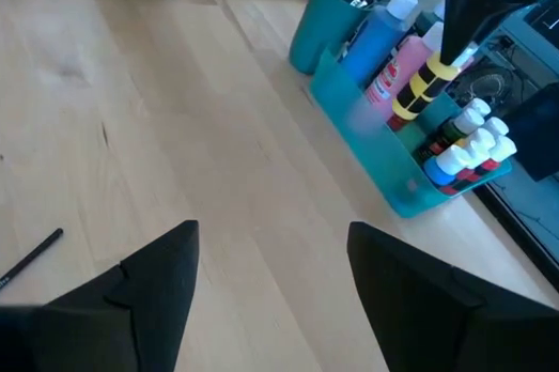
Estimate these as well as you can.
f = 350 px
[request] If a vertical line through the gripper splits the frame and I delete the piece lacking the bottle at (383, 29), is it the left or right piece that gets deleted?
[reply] left
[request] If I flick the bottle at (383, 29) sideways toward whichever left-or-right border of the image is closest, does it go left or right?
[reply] right
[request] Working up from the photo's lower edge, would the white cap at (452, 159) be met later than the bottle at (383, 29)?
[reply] no
